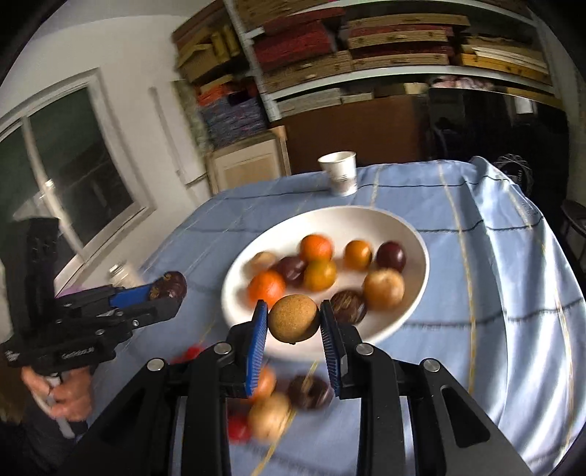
Input: The bowl at 410,234 — depth, in centimetres? No need to be exact.
Output: ~26 cm
Input: Compute the norm of the vector from the bowl at 410,234 to the point at 351,167. Report lengths in centimetres. No need to be exact.
Output: ~23 cm
Input: Find the distance between the tan cork-like ball at 294,318 and the camera. Report lengths in centimetres. No need to be exact.
Output: ~11 cm
Input: i need the depth for the point at 188,164
Report lengths in centimetres. No need to be exact.
Output: ~145 cm
